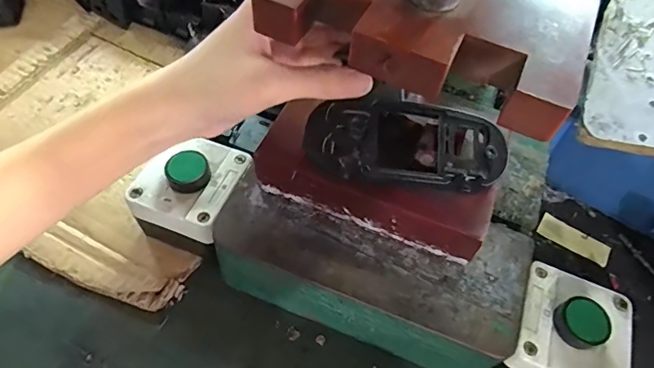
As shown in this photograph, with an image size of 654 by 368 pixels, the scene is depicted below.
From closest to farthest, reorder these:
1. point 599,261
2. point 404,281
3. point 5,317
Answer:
point 404,281 → point 5,317 → point 599,261

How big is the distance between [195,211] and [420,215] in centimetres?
14.5

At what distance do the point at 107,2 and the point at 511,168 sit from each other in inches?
15.41

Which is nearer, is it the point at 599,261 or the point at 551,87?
the point at 551,87

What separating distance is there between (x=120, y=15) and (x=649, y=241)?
20.51 inches

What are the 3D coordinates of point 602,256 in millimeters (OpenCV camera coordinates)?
(221, 58, 371)

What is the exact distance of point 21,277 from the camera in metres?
0.329

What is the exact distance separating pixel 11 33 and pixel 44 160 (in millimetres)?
291

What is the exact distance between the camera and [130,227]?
0.351m

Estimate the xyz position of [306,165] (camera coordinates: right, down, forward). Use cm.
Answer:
(-1.2, -1.1, 27.5)

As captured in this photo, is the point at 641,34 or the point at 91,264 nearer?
the point at 641,34

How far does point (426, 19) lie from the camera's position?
0.198m

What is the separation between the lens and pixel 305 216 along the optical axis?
30.0 centimetres

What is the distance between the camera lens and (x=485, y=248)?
0.972 ft

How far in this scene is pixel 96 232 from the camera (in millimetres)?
348

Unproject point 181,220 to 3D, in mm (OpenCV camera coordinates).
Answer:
(-94, 24, 300)

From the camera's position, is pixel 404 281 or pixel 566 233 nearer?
pixel 404 281

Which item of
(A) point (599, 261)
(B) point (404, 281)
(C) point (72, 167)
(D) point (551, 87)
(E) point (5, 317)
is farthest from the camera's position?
(A) point (599, 261)

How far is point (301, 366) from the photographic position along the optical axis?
1.022 ft

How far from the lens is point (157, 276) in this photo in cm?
33.0

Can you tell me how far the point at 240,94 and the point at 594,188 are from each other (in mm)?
306

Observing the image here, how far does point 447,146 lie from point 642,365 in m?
0.218

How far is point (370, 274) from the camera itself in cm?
28.0
